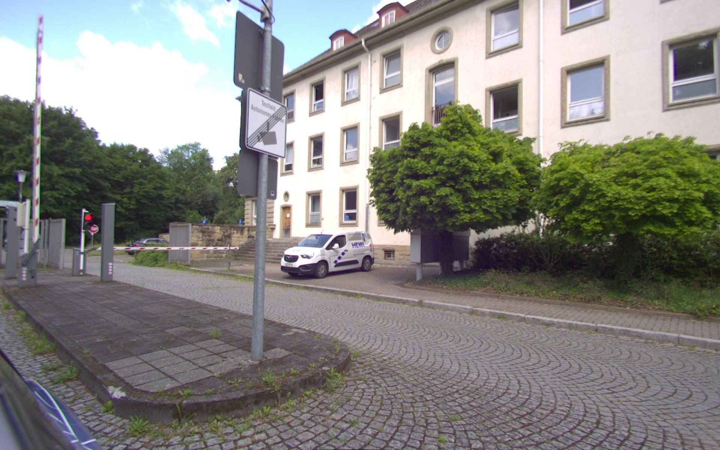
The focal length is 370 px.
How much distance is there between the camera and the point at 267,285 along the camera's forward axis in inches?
552

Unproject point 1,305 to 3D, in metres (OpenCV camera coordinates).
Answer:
(-7.33, 1.65, 7.76)

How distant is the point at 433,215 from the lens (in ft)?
35.2

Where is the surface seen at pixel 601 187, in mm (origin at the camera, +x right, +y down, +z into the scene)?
(5310, -758, 8046)

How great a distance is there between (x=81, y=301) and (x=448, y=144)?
954cm

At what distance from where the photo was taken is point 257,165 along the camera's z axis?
28.0 m

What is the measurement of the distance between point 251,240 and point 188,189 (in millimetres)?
61790

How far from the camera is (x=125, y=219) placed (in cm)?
6376

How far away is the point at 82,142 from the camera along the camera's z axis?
181 feet

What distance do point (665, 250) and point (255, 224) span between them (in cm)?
2440

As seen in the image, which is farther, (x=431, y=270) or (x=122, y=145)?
(x=122, y=145)

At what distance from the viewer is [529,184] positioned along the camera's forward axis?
10.8m

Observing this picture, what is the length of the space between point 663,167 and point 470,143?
438cm

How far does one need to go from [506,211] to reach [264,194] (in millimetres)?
20179

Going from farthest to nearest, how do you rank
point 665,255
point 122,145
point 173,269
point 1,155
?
point 122,145
point 1,155
point 173,269
point 665,255

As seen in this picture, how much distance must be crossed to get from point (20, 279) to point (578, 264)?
17398mm

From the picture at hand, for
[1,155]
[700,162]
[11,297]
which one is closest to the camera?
[700,162]

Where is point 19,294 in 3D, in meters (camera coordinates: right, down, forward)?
(-7.37, 1.52, 8.24)

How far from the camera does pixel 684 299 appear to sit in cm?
816

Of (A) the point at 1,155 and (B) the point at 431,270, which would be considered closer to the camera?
(B) the point at 431,270

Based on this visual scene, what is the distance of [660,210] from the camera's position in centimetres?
754

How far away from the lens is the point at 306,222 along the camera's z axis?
23877mm
